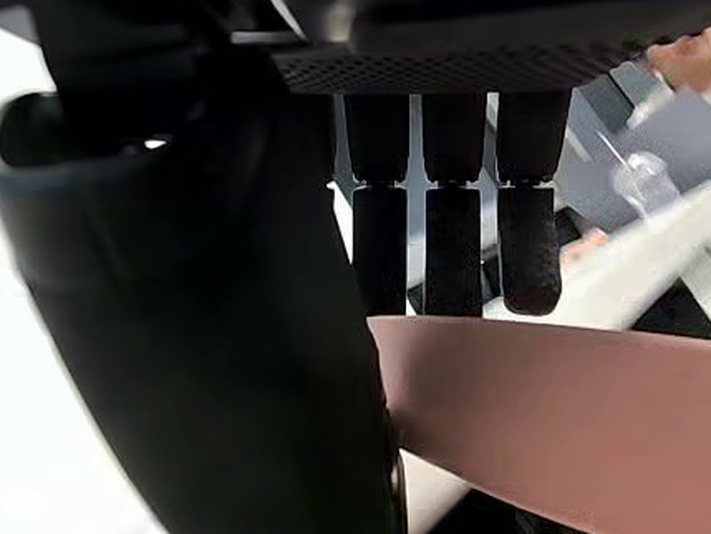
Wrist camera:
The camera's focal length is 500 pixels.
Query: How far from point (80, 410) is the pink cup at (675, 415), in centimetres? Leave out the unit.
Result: 74.9
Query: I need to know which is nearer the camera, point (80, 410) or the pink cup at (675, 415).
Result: pink cup at (675, 415)
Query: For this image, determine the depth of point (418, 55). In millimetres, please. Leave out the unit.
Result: 64
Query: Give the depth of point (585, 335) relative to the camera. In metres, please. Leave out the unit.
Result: 0.074
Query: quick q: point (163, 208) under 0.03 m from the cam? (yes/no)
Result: no
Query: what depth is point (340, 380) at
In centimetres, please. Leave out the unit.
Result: 6.6
